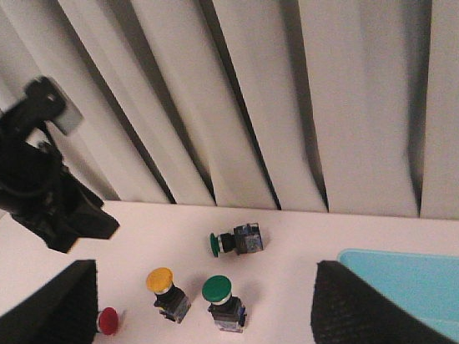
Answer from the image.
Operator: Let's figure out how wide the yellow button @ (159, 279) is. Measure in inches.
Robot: 1.4 inches
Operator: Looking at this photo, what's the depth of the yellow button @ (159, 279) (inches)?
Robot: 21.5 inches
